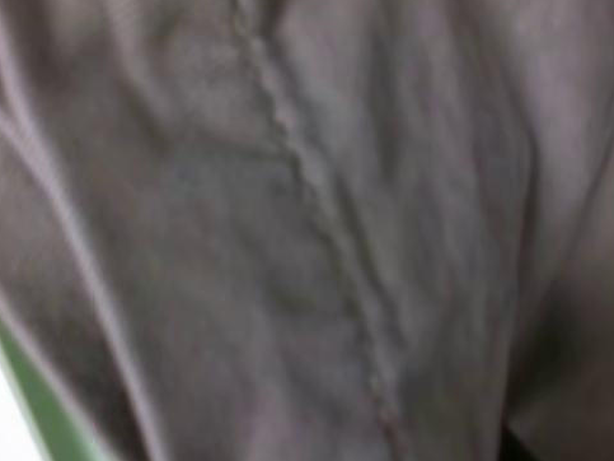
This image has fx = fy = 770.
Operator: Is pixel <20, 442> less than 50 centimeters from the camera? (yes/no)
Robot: Yes.
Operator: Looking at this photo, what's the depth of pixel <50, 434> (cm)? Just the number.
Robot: 22.9
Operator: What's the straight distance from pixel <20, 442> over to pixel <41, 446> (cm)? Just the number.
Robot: 0.6
